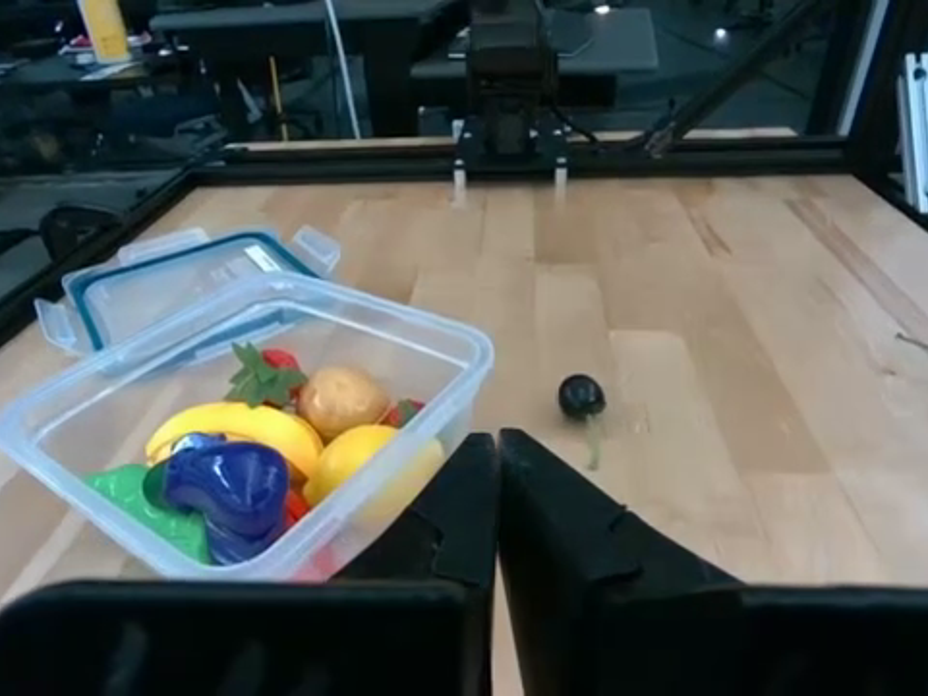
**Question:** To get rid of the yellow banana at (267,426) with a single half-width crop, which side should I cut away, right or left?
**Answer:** left

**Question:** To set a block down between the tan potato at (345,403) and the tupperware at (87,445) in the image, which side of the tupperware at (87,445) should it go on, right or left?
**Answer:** right

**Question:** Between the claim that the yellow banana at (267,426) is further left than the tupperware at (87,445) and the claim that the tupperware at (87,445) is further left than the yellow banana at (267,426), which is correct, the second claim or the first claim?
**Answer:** the second claim

